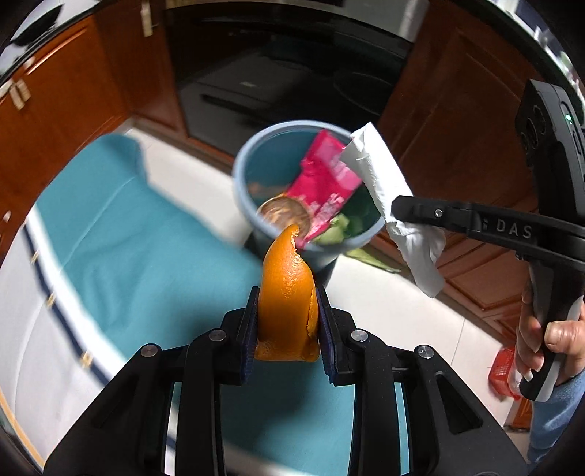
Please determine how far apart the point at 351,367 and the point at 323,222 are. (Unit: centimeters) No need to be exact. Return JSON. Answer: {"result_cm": 35}
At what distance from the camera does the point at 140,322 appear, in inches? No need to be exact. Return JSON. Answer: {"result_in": 6}
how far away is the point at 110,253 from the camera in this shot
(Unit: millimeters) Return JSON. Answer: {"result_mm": 171}
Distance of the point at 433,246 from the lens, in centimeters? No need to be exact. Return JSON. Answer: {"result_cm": 15}
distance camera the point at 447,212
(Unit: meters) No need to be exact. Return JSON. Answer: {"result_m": 0.11}
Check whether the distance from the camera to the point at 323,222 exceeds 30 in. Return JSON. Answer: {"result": false}
